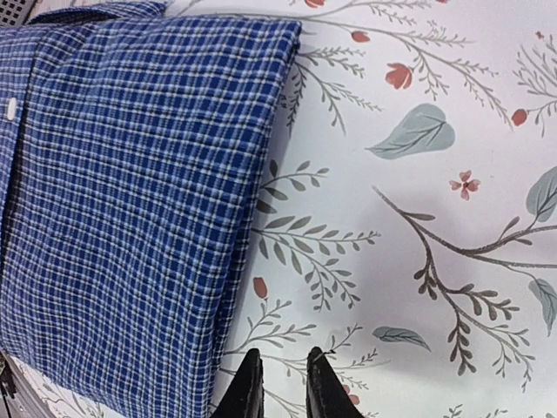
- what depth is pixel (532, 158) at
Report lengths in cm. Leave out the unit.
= 8.5
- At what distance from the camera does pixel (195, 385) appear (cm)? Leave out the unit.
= 11.2
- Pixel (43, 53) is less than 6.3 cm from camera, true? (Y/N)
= N
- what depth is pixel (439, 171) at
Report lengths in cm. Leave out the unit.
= 9.9
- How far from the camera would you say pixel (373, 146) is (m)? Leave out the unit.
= 0.108
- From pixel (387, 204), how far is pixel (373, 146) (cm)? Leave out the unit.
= 2.2
